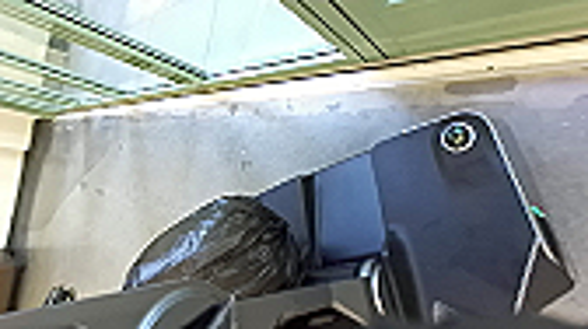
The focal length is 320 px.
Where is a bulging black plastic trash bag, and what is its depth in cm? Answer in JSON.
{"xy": [229, 246], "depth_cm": 53.1}
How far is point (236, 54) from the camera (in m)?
1.483
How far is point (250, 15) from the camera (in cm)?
145.4
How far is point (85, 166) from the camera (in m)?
2.570
